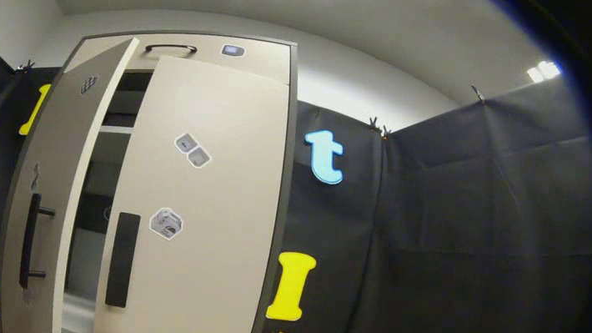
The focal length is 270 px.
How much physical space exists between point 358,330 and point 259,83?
1.112 meters

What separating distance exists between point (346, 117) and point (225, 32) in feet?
2.908

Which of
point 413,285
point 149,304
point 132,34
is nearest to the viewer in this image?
point 149,304

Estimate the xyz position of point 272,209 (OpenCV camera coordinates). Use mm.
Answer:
(-37, 78, 418)

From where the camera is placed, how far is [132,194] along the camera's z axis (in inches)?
12.91

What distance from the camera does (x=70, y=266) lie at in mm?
489

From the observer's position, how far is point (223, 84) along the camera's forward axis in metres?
0.457

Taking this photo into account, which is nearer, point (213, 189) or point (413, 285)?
point (213, 189)

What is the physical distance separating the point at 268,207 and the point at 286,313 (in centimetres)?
76.8

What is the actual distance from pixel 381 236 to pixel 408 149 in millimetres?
466

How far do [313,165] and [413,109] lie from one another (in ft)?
4.404

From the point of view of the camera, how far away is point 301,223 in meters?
1.060

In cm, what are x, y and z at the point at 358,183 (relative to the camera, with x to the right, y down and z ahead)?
(29.4, 7.5, 121.7)

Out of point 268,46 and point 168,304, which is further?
point 268,46

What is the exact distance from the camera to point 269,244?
0.398m

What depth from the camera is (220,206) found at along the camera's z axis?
383 millimetres

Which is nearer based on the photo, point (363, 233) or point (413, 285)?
point (413, 285)

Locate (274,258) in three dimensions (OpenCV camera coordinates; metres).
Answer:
(-0.029, 0.161, 0.394)

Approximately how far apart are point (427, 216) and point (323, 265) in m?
0.497

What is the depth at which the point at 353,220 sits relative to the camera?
1147mm

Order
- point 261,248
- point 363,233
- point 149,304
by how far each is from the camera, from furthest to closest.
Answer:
1. point 363,233
2. point 261,248
3. point 149,304

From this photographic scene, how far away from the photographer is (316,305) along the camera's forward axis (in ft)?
3.197

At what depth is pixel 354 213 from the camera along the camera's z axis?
1.159 m
